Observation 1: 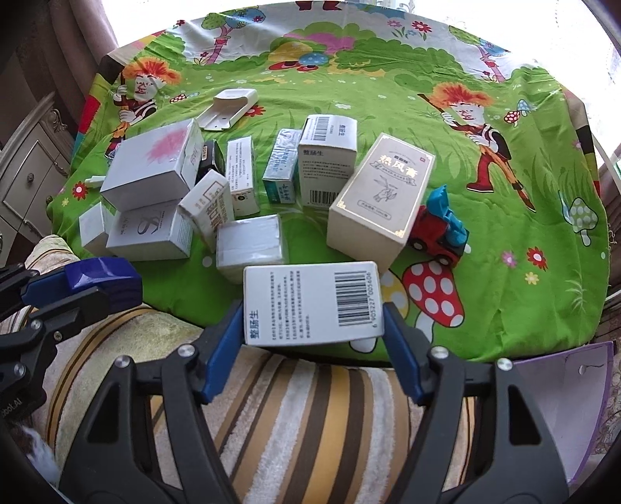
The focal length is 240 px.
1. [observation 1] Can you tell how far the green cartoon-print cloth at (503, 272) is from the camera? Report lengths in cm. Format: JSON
{"value_cm": 17.0}
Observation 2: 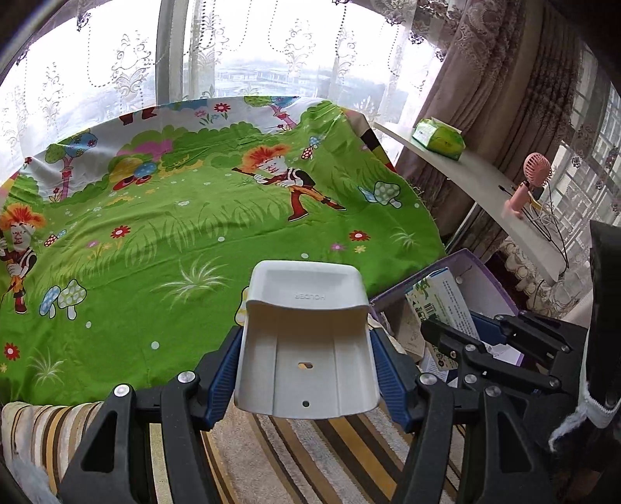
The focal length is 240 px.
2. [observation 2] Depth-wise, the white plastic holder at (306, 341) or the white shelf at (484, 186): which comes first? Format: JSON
{"value": "white plastic holder"}
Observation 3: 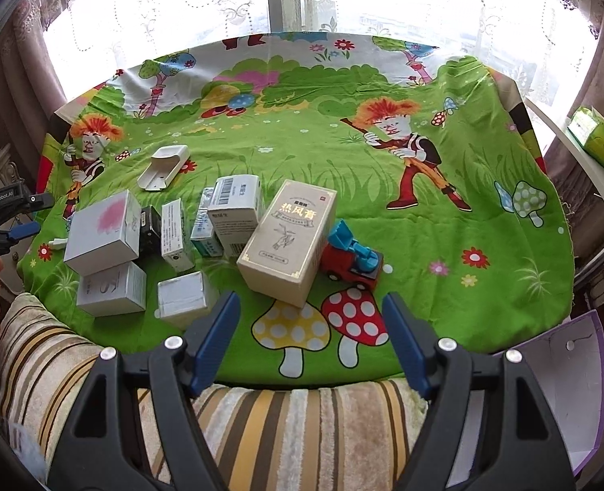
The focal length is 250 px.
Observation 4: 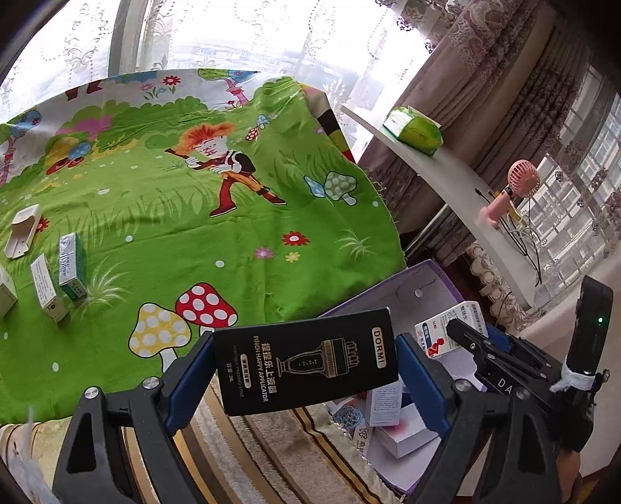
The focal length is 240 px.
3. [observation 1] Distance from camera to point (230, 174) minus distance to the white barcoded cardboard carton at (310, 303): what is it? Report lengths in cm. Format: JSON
{"value_cm": 7.9}
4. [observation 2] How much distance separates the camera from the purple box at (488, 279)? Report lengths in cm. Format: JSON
{"value_cm": 38.8}
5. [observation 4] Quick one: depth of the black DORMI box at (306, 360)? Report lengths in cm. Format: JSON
{"value_cm": 9.5}
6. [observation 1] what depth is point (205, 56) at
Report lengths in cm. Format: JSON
{"value_cm": 36.4}
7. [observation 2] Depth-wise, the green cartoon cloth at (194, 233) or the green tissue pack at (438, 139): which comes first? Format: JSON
{"value": "green cartoon cloth"}
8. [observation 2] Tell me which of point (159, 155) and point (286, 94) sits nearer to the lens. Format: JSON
{"value": "point (159, 155)"}
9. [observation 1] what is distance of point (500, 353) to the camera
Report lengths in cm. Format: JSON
{"value_cm": 13.2}
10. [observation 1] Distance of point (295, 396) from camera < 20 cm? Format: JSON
{"value": true}
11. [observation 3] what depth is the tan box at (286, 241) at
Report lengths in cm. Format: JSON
{"value_cm": 18.6}
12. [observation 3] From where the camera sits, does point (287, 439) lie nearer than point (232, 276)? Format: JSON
{"value": true}
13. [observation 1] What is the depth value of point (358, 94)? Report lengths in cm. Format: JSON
{"value_cm": 30.6}
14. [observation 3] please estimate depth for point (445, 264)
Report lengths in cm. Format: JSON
{"value_cm": 22.1}
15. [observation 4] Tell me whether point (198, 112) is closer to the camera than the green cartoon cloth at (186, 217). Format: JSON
{"value": false}
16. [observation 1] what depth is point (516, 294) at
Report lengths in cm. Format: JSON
{"value_cm": 15.9}
